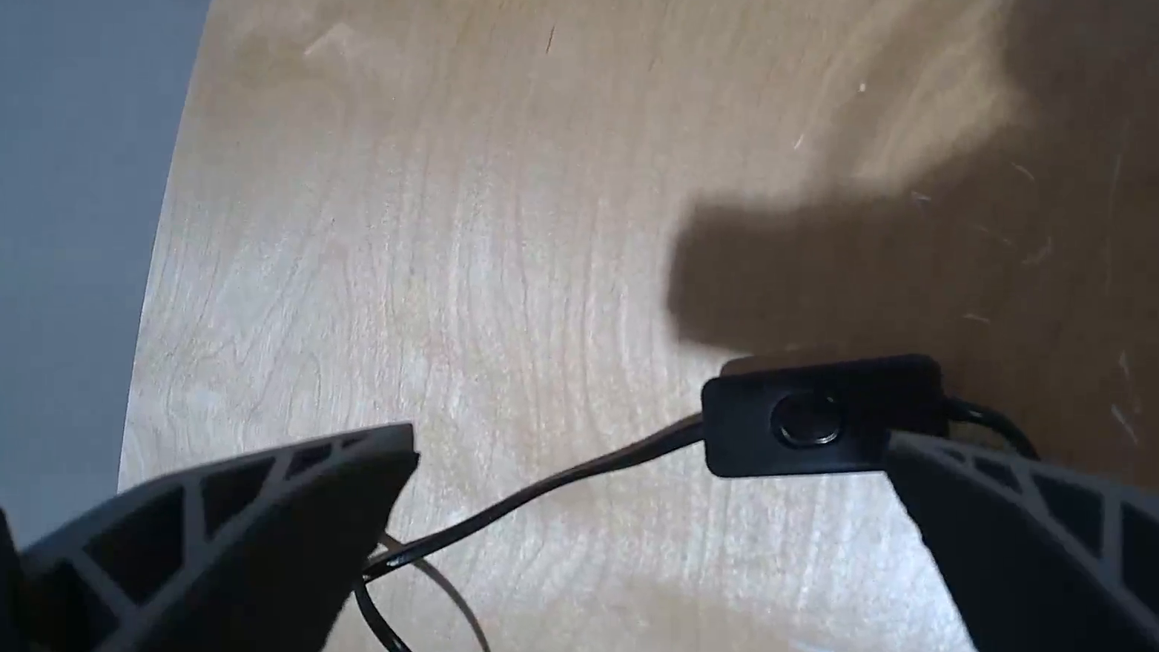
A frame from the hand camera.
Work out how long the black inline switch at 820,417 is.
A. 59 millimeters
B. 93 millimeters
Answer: A. 59 millimeters
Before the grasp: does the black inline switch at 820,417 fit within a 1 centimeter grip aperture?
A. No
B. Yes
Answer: A. No
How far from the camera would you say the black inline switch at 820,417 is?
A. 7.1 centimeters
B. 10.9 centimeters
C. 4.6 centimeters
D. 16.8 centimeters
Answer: D. 16.8 centimeters
